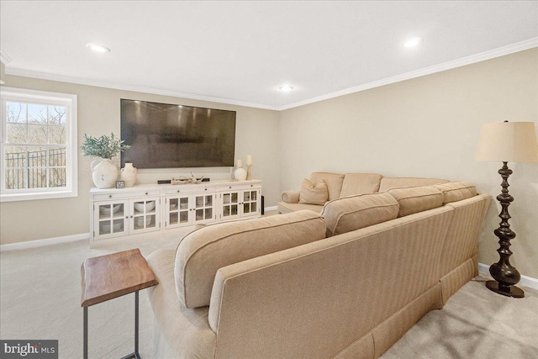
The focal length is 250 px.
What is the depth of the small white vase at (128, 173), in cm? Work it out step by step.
Endpoints: (128, 162), (128, 187)
Actual span ≈ 37.9 cm
Span in the image = 187 - 162 = 25 px
Distance from the camera = focal length × actual span / span in the image = 250 × 37.9 / 25 = 379.0 cm
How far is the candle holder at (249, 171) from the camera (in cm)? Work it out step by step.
Endpoints: (249, 162), (248, 180)
Actual span ≈ 34.7 cm
Span in the image = √((249 - 248)² + (180 - 162)²) = 18 px
Distance from the camera = focal length × actual span / span in the image = 250 × 34.7 / 18 = 481.9 cm
